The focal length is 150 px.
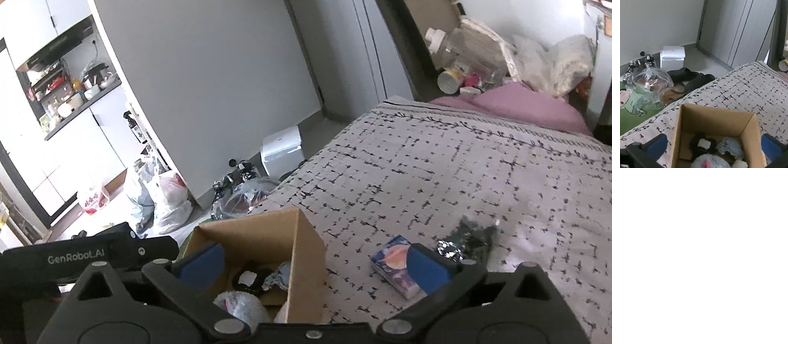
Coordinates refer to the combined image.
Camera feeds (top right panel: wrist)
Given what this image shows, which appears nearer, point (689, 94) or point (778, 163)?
point (778, 163)

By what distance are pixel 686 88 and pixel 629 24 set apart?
2.229 feet

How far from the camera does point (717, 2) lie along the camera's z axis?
1.307 meters

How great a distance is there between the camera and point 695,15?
56.35 inches

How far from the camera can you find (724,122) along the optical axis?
0.312 metres

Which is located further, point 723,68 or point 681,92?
point 723,68

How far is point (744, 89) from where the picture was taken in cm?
49.7

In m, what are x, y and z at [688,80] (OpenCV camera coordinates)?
(-0.120, -0.028, 1.191)

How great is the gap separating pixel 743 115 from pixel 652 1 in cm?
113.8

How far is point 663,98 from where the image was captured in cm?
102.0

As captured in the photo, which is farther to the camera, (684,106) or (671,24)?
(671,24)

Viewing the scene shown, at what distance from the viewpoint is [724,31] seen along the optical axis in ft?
4.523

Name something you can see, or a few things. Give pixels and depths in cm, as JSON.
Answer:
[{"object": "white tag", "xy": [703, 143], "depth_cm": 30.1}, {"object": "white box", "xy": [673, 58], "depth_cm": 122.1}, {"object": "open cardboard box", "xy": [714, 117], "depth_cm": 30.7}]

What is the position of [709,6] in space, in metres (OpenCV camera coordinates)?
(0.045, -0.782, 1.382)

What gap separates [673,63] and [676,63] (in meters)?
0.027

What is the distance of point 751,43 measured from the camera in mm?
1228

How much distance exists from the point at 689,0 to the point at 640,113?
106.3 centimetres

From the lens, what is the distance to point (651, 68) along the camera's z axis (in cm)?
111.1
